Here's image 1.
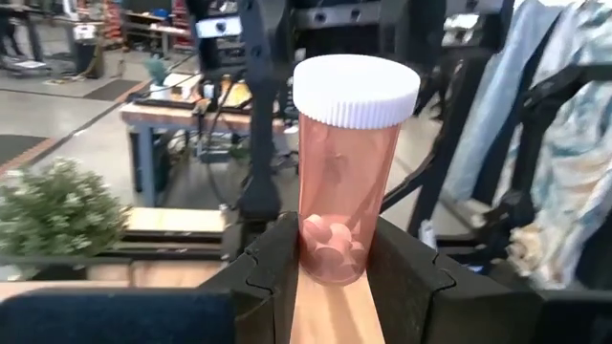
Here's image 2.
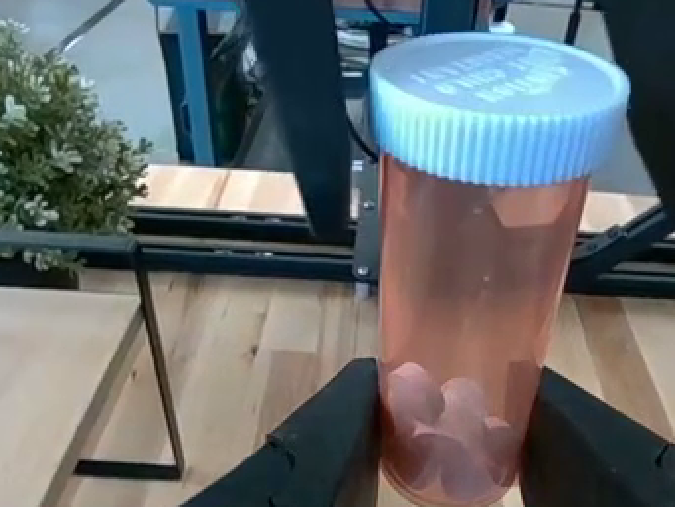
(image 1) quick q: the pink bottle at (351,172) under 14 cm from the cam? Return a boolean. true
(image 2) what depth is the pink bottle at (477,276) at roughly 7.4 cm
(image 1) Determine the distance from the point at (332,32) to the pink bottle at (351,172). roughly 14.1 cm
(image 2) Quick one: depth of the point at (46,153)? roughly 42.7 cm
